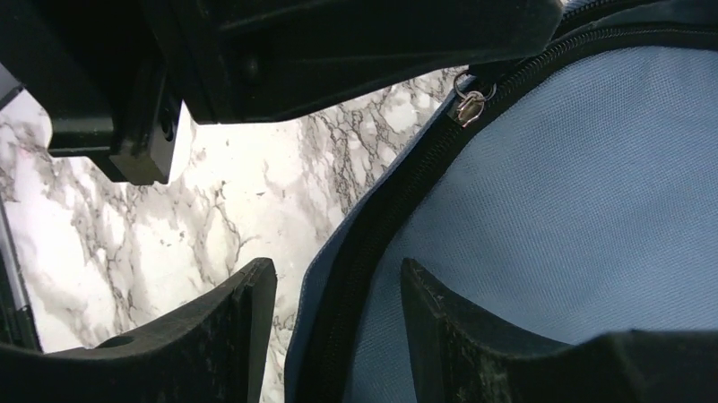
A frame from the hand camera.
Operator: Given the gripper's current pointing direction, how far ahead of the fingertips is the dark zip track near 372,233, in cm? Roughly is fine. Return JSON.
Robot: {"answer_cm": 1}
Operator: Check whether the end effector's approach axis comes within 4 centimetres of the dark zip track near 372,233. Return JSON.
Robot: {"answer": true}
